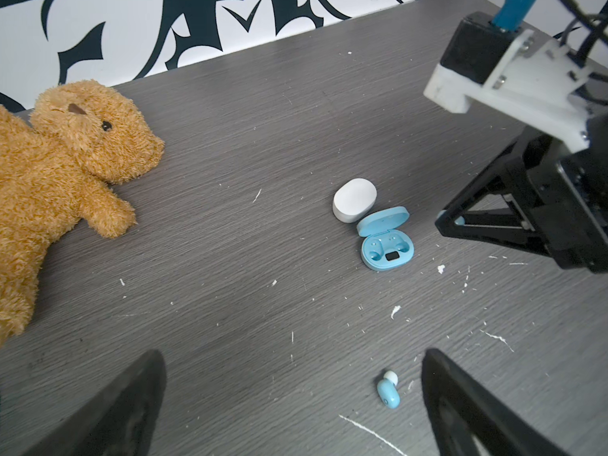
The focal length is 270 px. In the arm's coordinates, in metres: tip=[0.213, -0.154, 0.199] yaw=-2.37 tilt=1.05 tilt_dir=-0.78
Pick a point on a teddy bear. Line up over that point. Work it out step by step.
Teddy bear: pixel (23, 188)
Spot straight below the gripper: (294, 389)
Offset right in the picture ~ -0.289 m
Offset up in the picture ~ 0.173 m
Picture right, in the arm's axes = (cos(yaw), sin(yaw)) = (cos(-2.37), sin(-2.37)) = (-0.717, -0.697)
Picture up, in the arm's axes = (-sin(yaw), cos(yaw)) = (0.697, -0.717)
Move = offset right * picture right + offset up * picture up = -0.289 * (-0.717, -0.697) + 0.173 * (0.697, -0.717) = (0.328, 0.077) m
Target = tip + move = (0.213, -0.154) + (0.328, 0.077) = (0.541, -0.077) m
Length of the move = sqrt(0.328**2 + 0.077**2) = 0.337 m
Lined up before the move (within 0.02 m)? 0.337 >= 0.02, so no
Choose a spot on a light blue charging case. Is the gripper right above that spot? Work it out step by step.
Light blue charging case: pixel (387, 246)
Spot straight below the gripper: (294, 389)
Offset right in the picture ~ 0.109 m
Offset up in the picture ~ 0.130 m
Picture right, in the arm's axes = (cos(yaw), sin(yaw)) = (cos(-2.37), sin(-2.37)) = (-0.717, -0.697)
Picture up, in the arm's axes = (-sin(yaw), cos(yaw)) = (0.697, -0.717)
Move = offset right * picture right + offset up * picture up = 0.109 * (-0.717, -0.697) + 0.130 * (0.697, -0.717) = (0.012, -0.169) m
Target = tip + move = (0.213, -0.154) + (0.012, -0.169) = (0.225, -0.323) m
Length of the move = sqrt(0.012**2 + (-0.169)**2) = 0.169 m
Lined up (within 0.02 m)? 0.169 >= 0.02, so no
